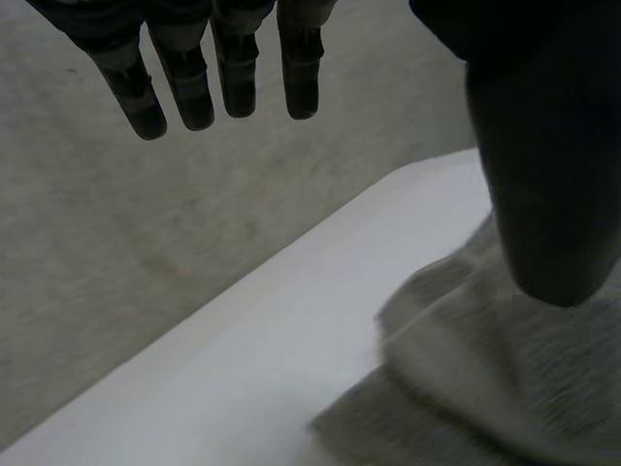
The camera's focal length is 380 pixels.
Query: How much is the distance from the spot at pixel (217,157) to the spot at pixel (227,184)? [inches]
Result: About 2.1 in
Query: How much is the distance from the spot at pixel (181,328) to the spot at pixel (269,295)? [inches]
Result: About 6.2 in
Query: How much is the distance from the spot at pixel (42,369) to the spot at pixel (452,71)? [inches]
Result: About 48.3 in
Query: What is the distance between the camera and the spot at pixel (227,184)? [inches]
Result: About 28.1 in
